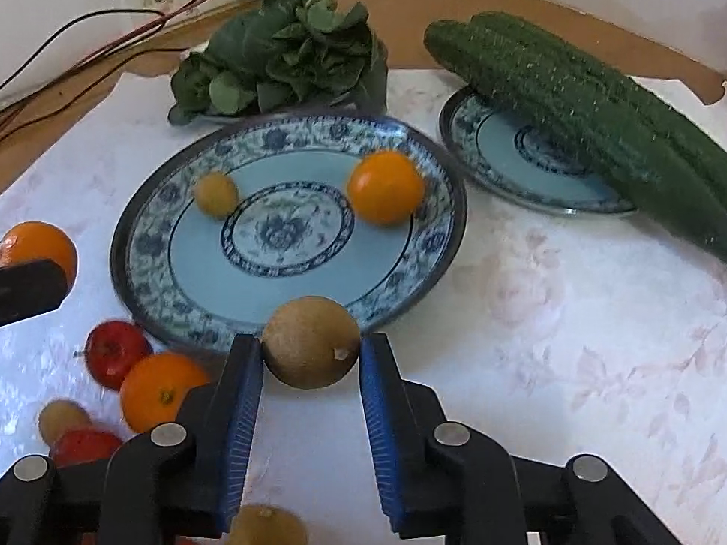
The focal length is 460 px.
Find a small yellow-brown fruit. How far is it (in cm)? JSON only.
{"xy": [215, 194], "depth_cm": 23.4}
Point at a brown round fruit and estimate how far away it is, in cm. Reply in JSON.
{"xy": [310, 341], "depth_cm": 11.7}
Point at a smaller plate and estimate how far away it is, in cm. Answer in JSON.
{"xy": [523, 176], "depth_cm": 23.0}
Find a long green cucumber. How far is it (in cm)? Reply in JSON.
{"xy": [613, 130], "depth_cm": 17.7}
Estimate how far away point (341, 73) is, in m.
0.30
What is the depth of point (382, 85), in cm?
29.8
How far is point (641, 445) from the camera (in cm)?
12.2
